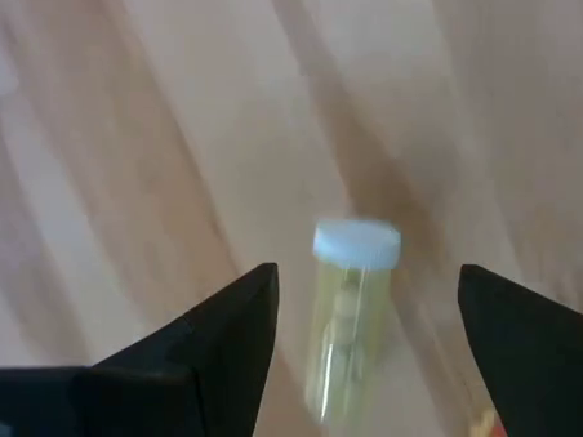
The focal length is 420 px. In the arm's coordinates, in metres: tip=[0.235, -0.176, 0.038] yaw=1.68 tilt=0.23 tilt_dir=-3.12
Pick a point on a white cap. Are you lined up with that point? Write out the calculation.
White cap: at (357, 244)
Going straight down, the gripper lands at: (363, 259)
Offset right in the image ≈ -0.001 m
Offset up in the image ≈ 0.005 m
Image right, in the arm's axes = (cos(yaw), sin(yaw)) = (cos(1.68), sin(1.68)) = (-0.109, 0.994)
Image up, in the arm's axes = (-sin(yaw), cos(yaw)) = (-0.994, -0.109)
Move = offset right × image right + offset up × image up = -0.001 × (-0.109, 0.994) + 0.005 × (-0.994, -0.109) = (-0.005, -0.002) m
Goal = tip + move = (0.235, -0.176) + (-0.005, -0.002) = (0.230, -0.178) m
Distance to move = √((-0.005)² + (-0.002)²) = 0.005 m
Lined up (within 0.02 m)? 0.005 < 0.02, so yes
